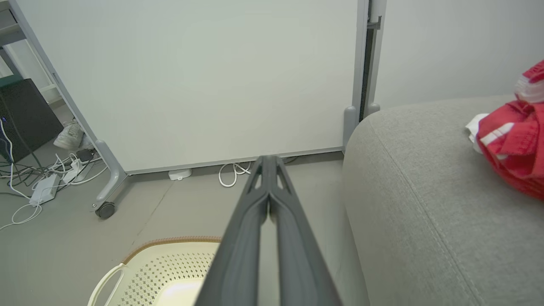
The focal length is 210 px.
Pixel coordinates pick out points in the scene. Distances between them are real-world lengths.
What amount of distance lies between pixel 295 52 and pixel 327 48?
0.313 ft

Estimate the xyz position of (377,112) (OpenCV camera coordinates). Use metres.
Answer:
(0.236, -0.086, 0.454)

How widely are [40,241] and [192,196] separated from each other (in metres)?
0.587

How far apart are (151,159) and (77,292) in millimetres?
474

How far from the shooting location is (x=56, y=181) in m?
1.024

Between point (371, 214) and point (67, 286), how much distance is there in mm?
849

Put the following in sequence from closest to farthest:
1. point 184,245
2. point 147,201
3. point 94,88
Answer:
1. point 184,245
2. point 94,88
3. point 147,201

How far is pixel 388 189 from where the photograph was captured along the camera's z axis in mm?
297

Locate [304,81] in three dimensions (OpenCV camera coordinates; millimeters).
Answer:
(108, -224, 665)

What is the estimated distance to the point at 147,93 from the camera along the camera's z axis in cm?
69.3

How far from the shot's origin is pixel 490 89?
65.8cm

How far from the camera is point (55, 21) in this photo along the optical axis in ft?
1.870

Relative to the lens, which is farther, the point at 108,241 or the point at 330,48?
the point at 108,241

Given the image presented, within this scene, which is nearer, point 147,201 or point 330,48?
point 330,48

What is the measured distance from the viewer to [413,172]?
27.8 centimetres

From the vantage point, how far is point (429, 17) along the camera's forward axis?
1.818 ft

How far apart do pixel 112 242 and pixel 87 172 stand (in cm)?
63.7

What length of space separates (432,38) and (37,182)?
6.060 feet

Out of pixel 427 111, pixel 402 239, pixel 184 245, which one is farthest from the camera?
pixel 184 245

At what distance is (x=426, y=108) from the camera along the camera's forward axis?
396mm

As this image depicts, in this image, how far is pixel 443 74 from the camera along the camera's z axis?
25.23 inches

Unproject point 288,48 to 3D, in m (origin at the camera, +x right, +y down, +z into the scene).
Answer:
(0.055, -0.306, 0.611)

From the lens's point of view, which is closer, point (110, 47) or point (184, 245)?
point (184, 245)
